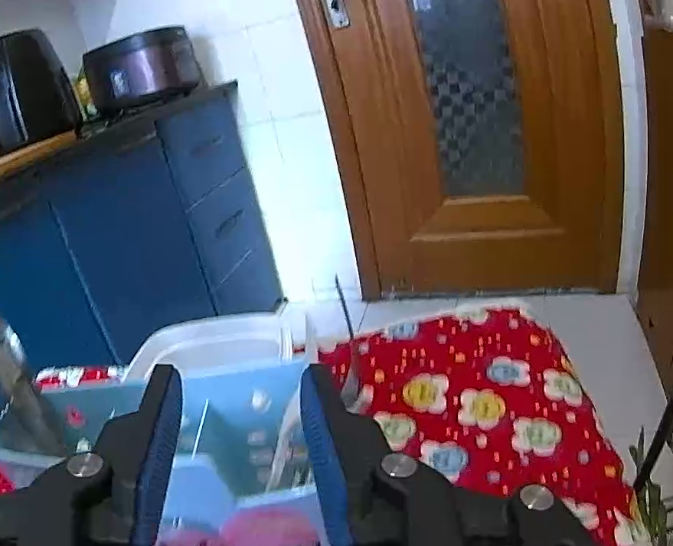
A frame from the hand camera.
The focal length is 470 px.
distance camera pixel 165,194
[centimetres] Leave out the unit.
105.3

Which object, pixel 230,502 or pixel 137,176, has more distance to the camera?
pixel 137,176

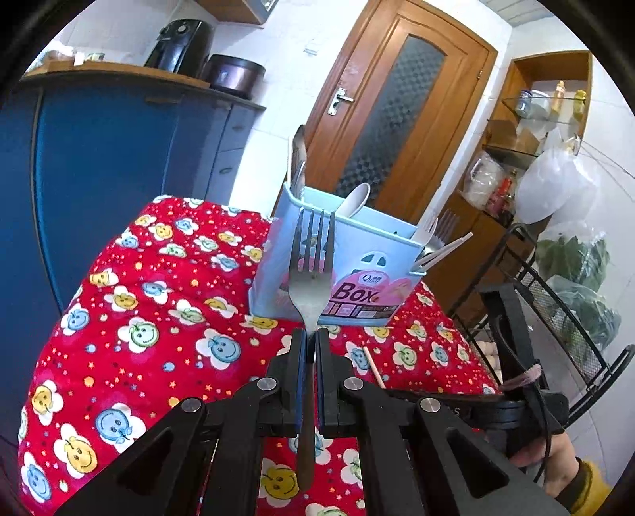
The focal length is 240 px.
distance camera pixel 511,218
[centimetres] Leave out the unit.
81.5

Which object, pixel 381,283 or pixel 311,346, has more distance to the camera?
pixel 381,283

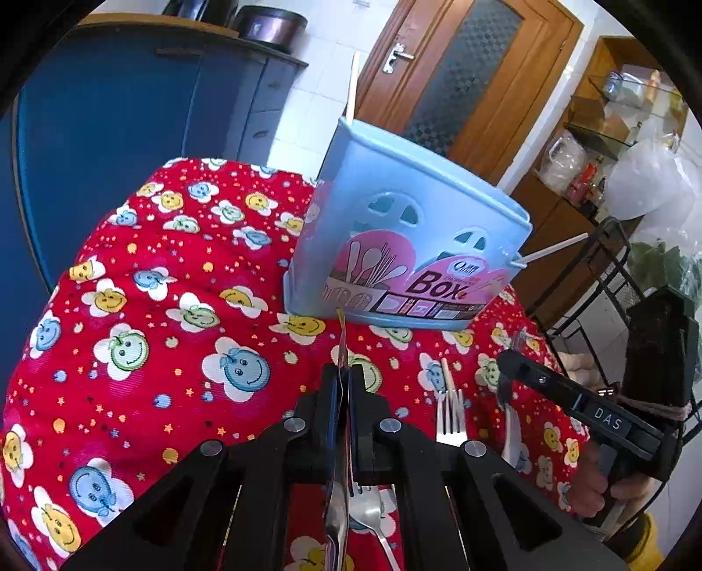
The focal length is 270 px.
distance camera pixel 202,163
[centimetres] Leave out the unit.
30.7

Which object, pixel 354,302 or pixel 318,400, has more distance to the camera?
pixel 354,302

